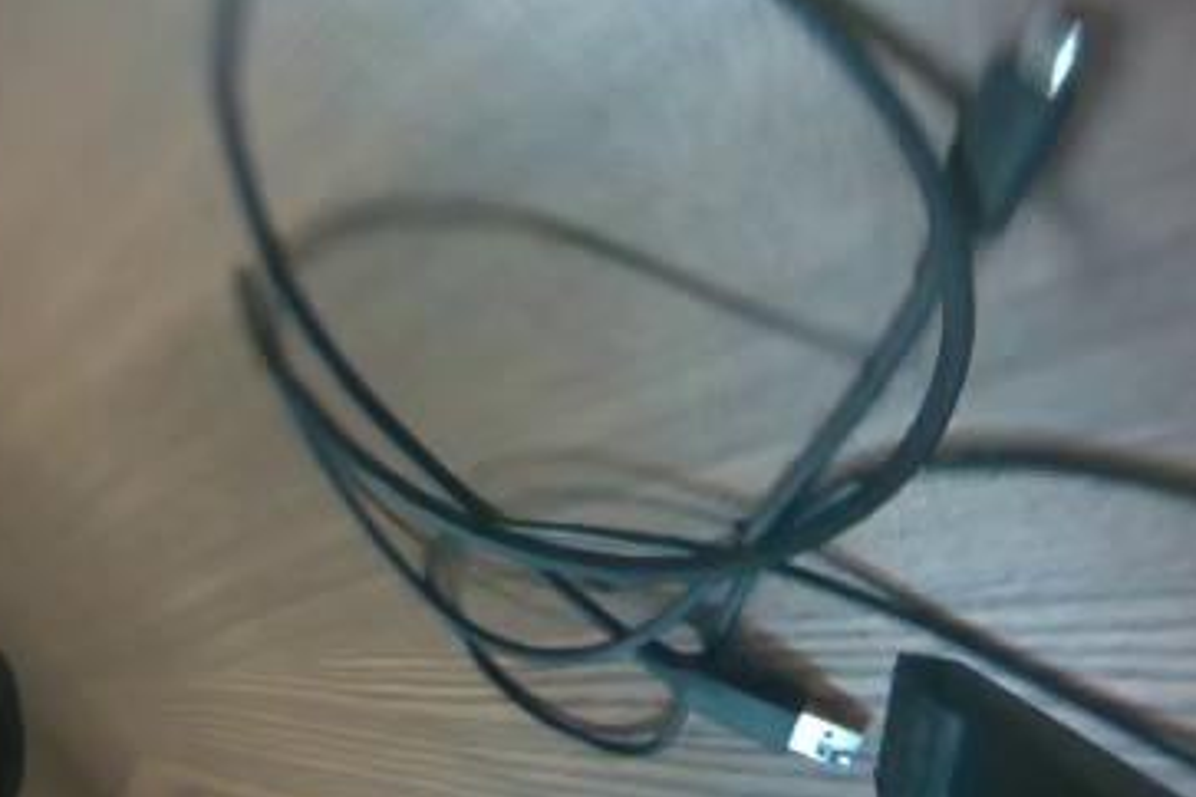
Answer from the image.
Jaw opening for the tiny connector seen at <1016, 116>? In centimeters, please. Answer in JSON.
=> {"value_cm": 1.2}
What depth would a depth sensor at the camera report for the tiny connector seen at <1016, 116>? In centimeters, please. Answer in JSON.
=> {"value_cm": 14.2}
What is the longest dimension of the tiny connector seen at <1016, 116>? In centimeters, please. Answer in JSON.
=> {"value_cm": 2.9}
